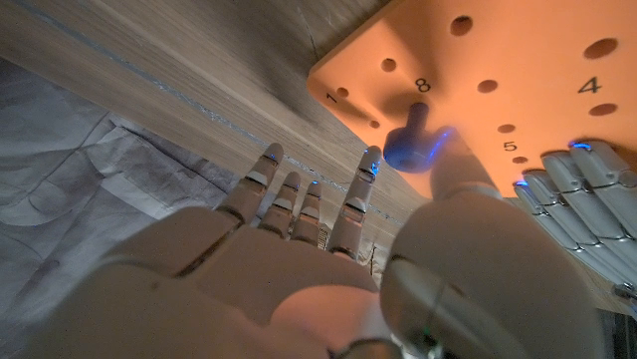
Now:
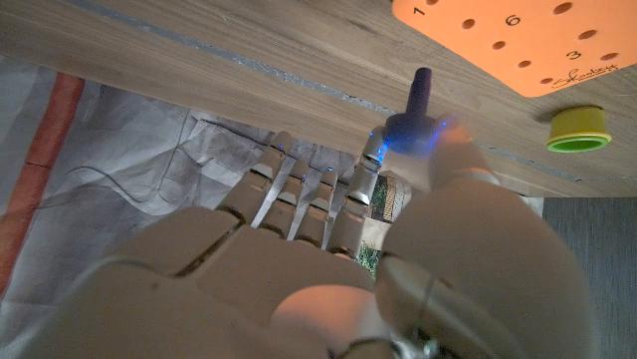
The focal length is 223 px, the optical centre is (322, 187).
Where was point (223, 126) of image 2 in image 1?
[147, 139]
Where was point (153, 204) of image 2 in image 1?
[14, 211]
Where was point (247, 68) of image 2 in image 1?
[171, 95]
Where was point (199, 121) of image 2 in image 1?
[118, 127]
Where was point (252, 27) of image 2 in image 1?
[171, 61]
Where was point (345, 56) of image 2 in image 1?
[268, 117]
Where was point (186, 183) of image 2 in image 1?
[75, 194]
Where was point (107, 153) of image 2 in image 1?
out of view
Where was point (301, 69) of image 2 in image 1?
[227, 113]
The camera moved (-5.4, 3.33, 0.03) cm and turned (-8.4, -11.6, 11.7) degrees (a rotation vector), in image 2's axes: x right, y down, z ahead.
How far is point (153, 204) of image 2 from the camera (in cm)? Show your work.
Same point in image 1: (14, 211)
Lens distortion: small
Without the rotation = (14, 211) rotated by (8.4, 11.6, -11.7) degrees = (127, 221)
Shift in x = 127 − 153 = -26 px
Pixels from centre = 127 − 322 = -195 px
Depth = (focal length × move right − pixels from centre × move ahead) / shift = (223 × (-5.4) − (-195) × 0.03) / (-26) = (-1204.2 − (-5.85)) / (-26) = -1198.35 / (-26) = 46.1 cm
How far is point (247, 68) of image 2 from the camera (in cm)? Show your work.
Same point in image 1: (171, 95)
Lens distortion: small, but non-square pixels can throw off triangulation
Estimated depth ≈ 30.2 cm
